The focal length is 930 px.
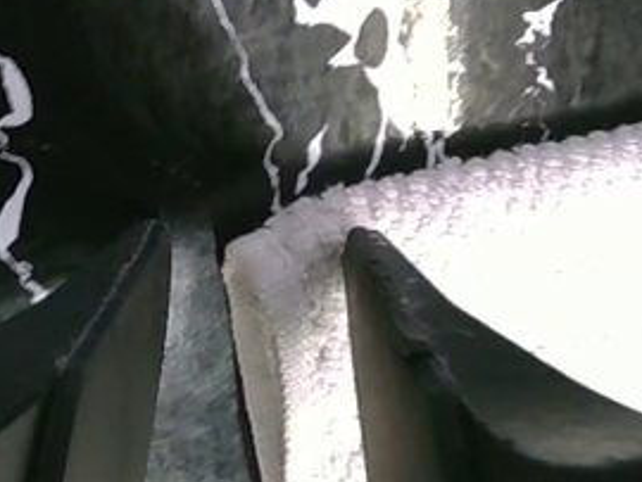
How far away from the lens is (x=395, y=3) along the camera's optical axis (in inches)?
5.96

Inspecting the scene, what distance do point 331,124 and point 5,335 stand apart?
3.04 inches

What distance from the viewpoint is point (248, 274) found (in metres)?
0.156

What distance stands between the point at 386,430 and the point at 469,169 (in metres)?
0.077

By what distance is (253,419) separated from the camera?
173 mm

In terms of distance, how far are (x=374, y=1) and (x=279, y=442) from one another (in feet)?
0.266

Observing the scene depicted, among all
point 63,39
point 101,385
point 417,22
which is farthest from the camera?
point 417,22

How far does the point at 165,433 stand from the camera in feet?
0.559

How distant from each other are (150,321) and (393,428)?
48 mm

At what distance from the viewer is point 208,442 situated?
17.5cm

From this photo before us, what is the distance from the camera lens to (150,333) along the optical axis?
136mm

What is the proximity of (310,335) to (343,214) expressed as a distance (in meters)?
0.022

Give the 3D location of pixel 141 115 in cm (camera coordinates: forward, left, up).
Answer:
(14.2, 2.8, 2.0)

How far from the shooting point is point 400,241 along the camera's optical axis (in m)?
0.169

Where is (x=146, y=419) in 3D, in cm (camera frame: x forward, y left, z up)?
(13.5, 2.5, -2.5)

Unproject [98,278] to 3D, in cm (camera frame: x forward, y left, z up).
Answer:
(11.3, 2.7, -0.5)

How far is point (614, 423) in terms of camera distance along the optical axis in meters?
0.076

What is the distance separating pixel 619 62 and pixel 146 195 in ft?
0.304

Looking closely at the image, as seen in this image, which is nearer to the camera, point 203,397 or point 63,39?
point 63,39

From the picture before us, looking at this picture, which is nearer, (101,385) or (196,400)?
(101,385)

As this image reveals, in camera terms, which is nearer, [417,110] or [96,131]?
[96,131]

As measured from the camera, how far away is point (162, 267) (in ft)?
0.486

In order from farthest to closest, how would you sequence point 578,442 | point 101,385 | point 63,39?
point 63,39 → point 101,385 → point 578,442
